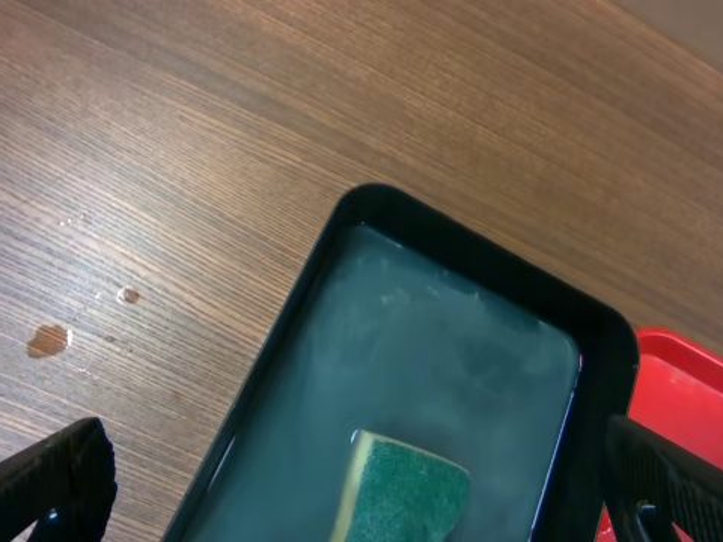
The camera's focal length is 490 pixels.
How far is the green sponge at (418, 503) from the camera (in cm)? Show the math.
Real size ≈ 5.6 cm
Edges: (345, 485), (459, 514)
Size in the image = √((459 - 345)² + (514 - 485)²) = 118 px
Depth = focal length × real size / size in the image = 490 × 5.6 / 118 = 23.3 cm
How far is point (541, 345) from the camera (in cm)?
29.6
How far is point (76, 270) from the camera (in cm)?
24.8
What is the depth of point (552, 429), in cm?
28.4
